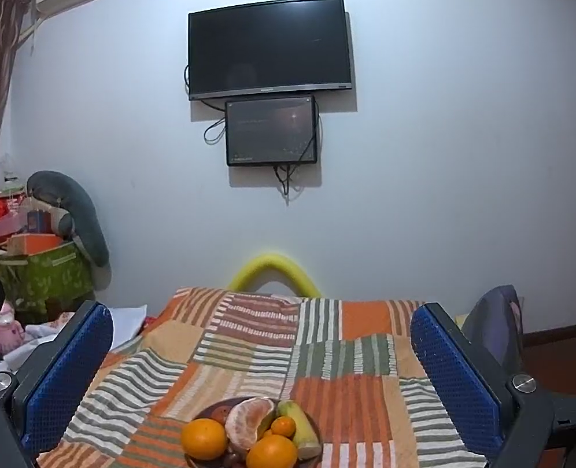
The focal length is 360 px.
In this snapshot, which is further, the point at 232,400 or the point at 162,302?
the point at 162,302

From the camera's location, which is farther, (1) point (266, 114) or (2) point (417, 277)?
(2) point (417, 277)

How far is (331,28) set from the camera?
1343 millimetres

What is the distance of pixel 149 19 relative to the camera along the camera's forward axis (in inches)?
59.01

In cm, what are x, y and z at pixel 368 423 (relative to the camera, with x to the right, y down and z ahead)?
(13.1, 30.1, 50.2)

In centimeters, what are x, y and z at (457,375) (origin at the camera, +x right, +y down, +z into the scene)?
(4.4, 3.7, 8.0)

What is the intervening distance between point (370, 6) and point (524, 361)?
1.85m

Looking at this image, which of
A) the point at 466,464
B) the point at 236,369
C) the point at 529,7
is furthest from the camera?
the point at 529,7

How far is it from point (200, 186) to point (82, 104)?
0.85 metres

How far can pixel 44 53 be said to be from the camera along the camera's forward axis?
1.61 meters

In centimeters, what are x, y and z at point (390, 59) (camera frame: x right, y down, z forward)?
(46.5, -75.9, 140.3)

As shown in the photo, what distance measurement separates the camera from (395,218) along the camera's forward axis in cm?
153.9

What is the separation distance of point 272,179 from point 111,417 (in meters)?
1.25

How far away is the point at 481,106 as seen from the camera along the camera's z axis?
138.3cm

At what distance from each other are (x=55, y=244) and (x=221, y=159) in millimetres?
950

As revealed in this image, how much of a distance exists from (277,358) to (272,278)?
927mm

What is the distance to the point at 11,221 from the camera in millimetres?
1382

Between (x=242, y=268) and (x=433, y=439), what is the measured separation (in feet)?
4.32

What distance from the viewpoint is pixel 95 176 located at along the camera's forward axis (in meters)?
1.69

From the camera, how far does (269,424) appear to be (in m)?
0.47

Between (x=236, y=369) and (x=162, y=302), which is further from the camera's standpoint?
(x=162, y=302)

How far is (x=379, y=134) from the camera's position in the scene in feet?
4.85

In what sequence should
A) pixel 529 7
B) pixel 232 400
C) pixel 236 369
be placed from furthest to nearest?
1. pixel 529 7
2. pixel 236 369
3. pixel 232 400
